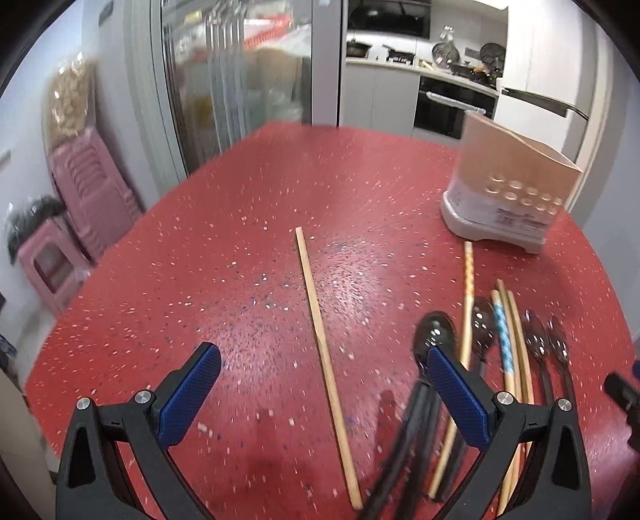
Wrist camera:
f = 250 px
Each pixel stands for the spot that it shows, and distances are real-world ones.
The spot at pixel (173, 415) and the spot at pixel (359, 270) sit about 17.7 cm from each other.
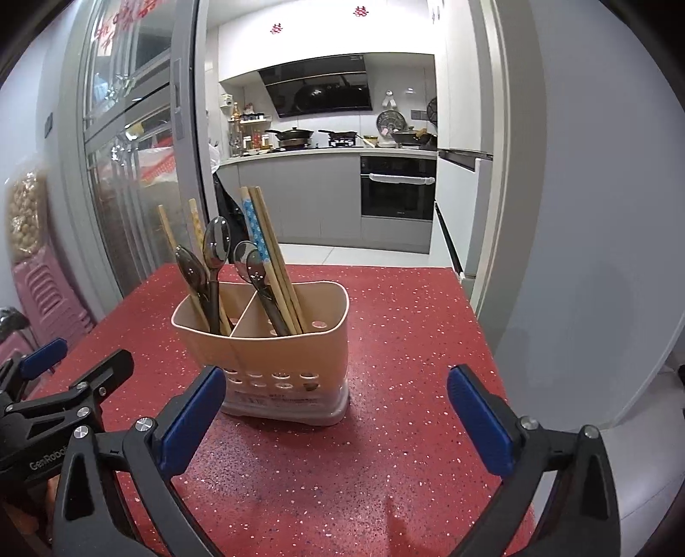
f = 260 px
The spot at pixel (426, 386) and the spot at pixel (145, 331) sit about 46.6 cm from each other.
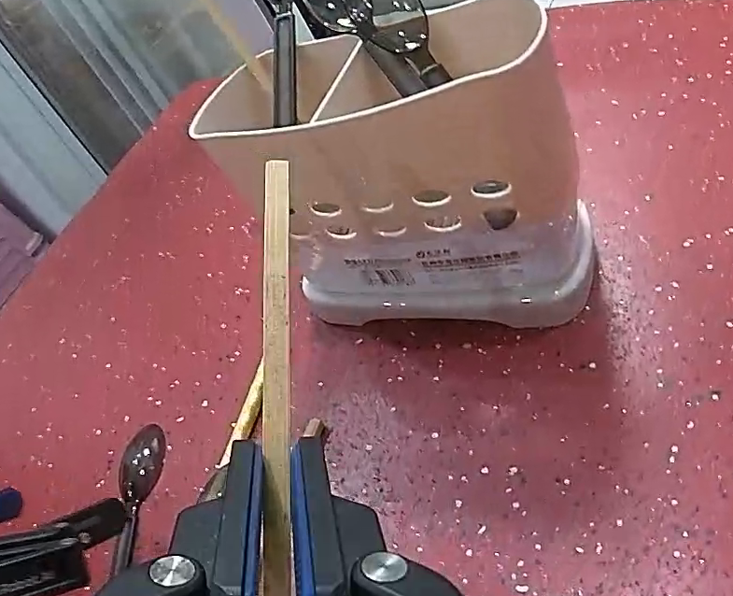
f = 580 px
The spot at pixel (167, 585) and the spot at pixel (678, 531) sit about 18.3 cm from each other.
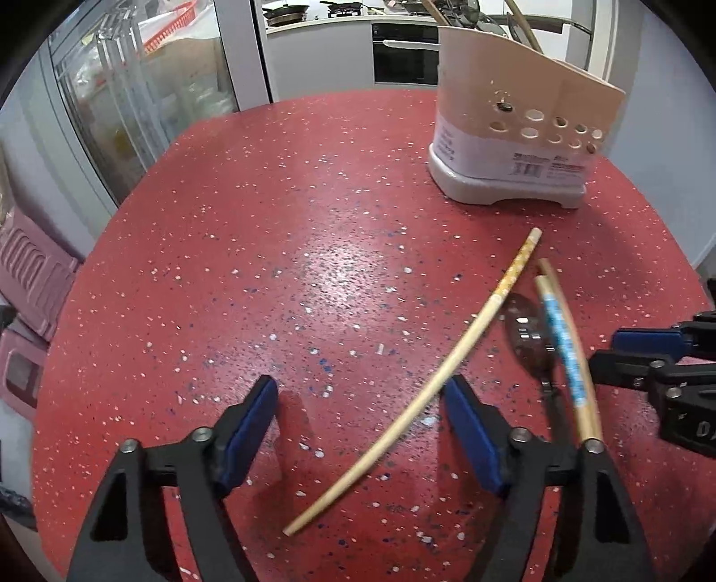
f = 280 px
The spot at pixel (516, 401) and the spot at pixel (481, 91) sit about 17.3 cm from each other.
